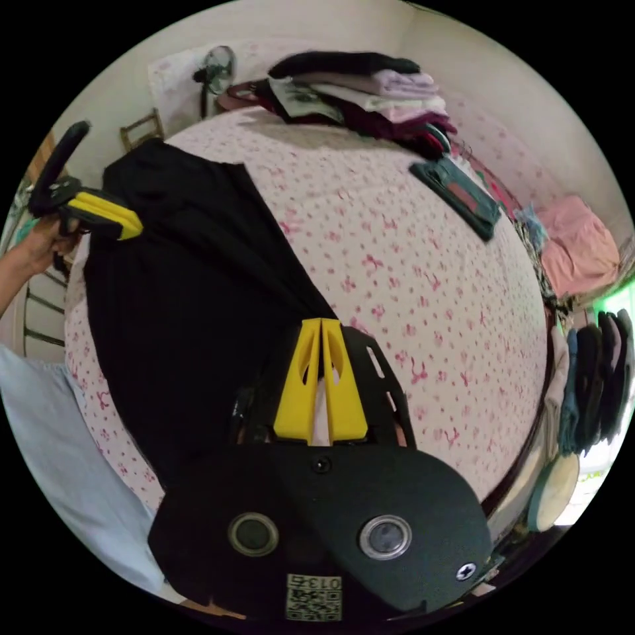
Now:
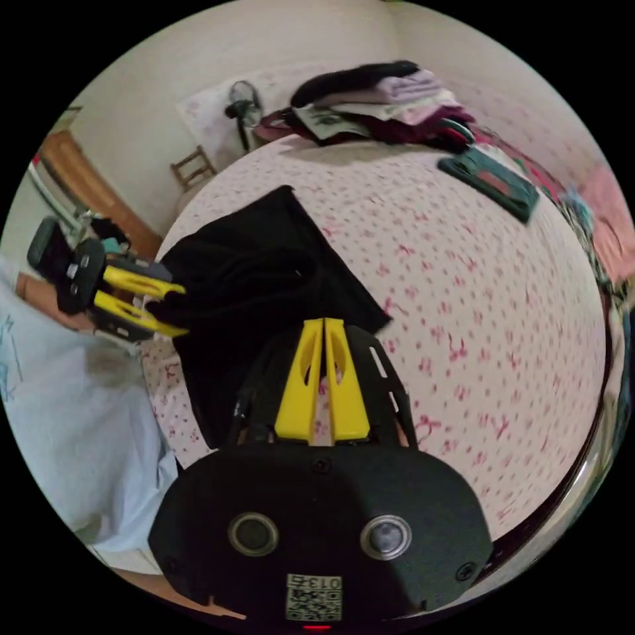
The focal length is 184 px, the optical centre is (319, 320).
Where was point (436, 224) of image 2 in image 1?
[404, 234]
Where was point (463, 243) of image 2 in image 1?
[429, 259]
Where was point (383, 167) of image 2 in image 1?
[354, 160]
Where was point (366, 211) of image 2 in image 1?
[333, 208]
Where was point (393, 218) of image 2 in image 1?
[361, 221]
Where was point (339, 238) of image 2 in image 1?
[300, 237]
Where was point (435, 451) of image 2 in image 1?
hidden
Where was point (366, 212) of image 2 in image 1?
[333, 209]
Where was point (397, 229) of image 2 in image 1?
[365, 234]
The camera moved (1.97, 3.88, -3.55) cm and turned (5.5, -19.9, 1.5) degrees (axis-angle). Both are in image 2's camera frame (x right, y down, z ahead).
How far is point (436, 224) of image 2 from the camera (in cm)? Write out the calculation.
Same point in image 1: (404, 234)
Lens distortion: too large to triangulate
Depth by eye ≈ 23.4 cm
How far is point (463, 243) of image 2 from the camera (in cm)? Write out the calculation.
Same point in image 1: (429, 259)
Lens distortion: too large to triangulate
Depth by eye ≈ 21.4 cm
